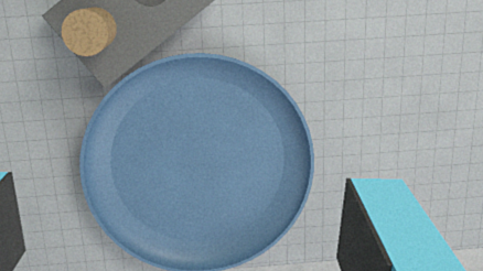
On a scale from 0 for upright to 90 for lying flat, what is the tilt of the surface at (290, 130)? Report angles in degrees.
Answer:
63°
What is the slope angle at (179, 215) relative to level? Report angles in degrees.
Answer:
0°
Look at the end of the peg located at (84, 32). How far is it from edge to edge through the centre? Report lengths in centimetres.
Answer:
2 cm
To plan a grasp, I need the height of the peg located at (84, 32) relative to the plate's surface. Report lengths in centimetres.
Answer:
3 cm
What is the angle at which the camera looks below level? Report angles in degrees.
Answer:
72°
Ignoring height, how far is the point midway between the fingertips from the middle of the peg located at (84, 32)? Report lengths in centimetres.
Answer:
5 cm
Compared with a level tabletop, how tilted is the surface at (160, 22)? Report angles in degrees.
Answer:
0°
